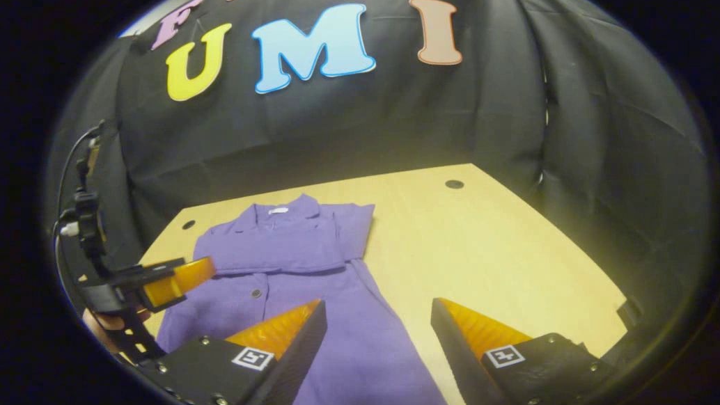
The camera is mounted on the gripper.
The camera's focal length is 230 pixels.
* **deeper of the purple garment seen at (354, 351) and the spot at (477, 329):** purple garment seen at (354, 351)
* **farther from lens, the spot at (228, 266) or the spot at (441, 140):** spot at (441, 140)
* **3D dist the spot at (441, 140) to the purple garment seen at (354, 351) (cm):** 67.9
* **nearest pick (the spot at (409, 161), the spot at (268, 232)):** spot at (268, 232)
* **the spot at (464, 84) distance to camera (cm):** 55.6
